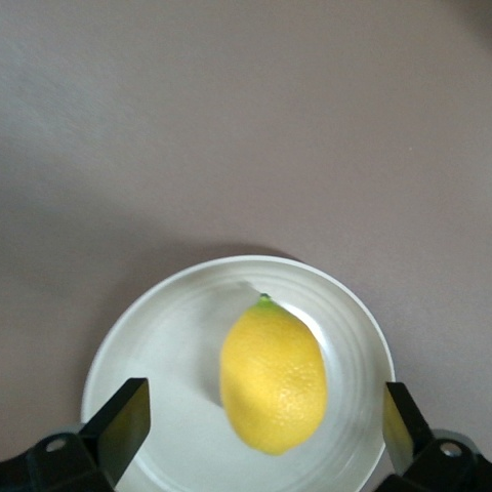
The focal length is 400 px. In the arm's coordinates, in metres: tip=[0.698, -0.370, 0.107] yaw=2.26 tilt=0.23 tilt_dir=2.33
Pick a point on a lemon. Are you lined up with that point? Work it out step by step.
Lemon: at (274, 377)
Going straight down, the gripper lands at: (251, 359)
Gap right in the image: about 0.012 m
Gap up in the image: about -0.010 m
Image right, in the arm's axes = (cos(yaw), sin(yaw)) = (cos(2.26), sin(2.26)) = (-0.636, 0.772)
Image up, in the arm's axes = (-sin(yaw), cos(yaw)) = (-0.772, -0.636)
Move = gap right * image right + gap up * image up = 0.012 * (-0.636, 0.772) + (-0.010) * (-0.772, -0.636) = (0.000, 0.016) m
Target = tip + move = (0.698, -0.370) + (0.000, 0.016) = (0.698, -0.354) m
Distance to move = sqrt(0.000^2 + 0.016^2) = 0.016 m
Lined up (within 0.02 m)? 0.016 < 0.02, so yes
